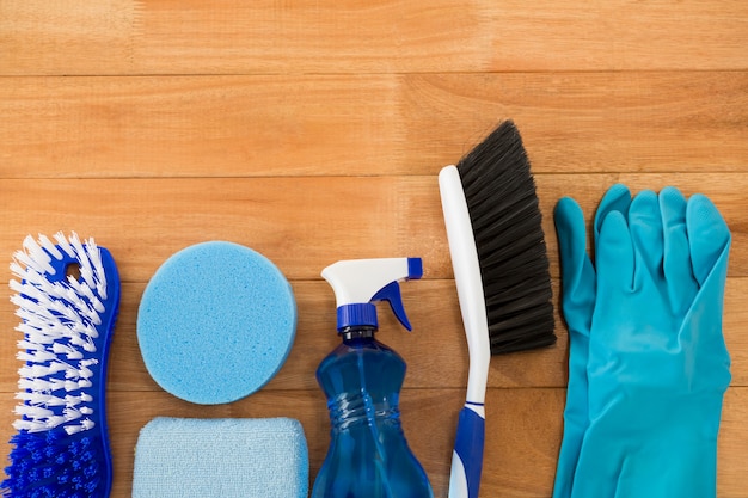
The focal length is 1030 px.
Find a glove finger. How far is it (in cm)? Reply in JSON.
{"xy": [575, 265], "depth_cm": 86.0}
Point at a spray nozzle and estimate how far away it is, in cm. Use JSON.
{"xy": [369, 288], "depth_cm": 79.9}
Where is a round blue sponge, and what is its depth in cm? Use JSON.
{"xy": [215, 323], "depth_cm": 81.1}
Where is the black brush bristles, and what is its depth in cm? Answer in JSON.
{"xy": [509, 243], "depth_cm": 83.5}
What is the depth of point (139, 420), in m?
0.85
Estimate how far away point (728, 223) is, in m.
0.88
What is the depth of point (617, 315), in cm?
85.6
